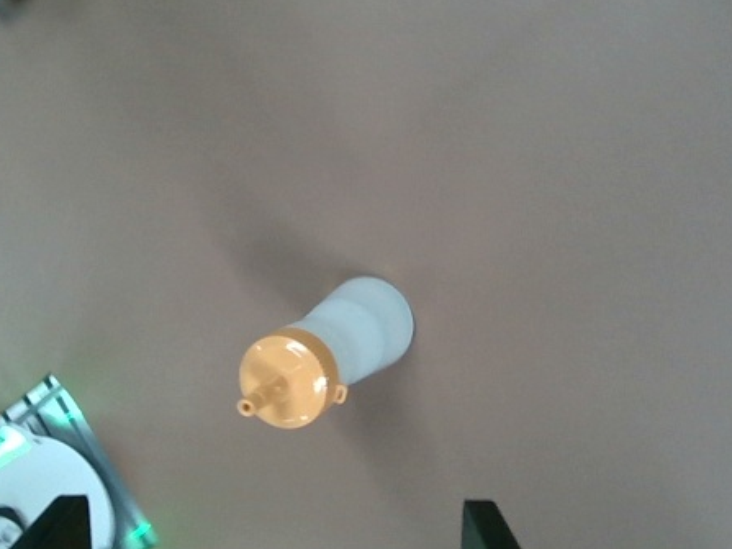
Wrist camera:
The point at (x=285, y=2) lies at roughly 47.4 centimetres from the camera.
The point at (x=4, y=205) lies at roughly 59.5 centimetres from the camera.
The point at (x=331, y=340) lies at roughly 36.7 centimetres from the camera.
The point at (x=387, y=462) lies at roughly 50.6 centimetres from the camera.
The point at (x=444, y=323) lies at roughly 47.4 centimetres from the camera.
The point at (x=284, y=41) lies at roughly 48.0 centimetres from the camera.
